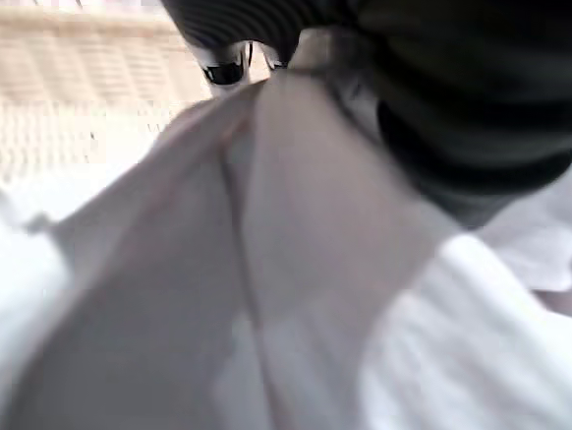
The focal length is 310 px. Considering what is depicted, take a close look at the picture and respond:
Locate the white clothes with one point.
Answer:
(276, 319)

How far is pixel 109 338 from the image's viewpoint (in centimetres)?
11.2

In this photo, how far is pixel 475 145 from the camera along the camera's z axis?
0.063m

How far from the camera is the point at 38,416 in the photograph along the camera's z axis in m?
0.105

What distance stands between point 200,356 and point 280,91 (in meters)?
0.093

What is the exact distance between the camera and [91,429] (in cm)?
10.4

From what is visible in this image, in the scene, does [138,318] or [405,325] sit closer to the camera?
[405,325]

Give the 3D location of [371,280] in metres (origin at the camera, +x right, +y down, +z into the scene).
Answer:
(0.025, 0.019, 0.088)

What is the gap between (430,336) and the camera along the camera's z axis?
0.272ft

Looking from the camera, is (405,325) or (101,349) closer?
(405,325)

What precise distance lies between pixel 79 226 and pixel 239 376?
9.2cm

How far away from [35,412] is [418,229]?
0.452 ft

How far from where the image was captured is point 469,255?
0.257ft

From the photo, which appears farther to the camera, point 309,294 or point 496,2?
point 309,294

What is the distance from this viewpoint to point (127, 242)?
0.117 m

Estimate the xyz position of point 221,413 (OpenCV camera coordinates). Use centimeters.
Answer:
(-2.2, 6.7, 10.3)

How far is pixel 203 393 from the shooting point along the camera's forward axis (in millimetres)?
105

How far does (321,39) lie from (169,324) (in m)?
0.104
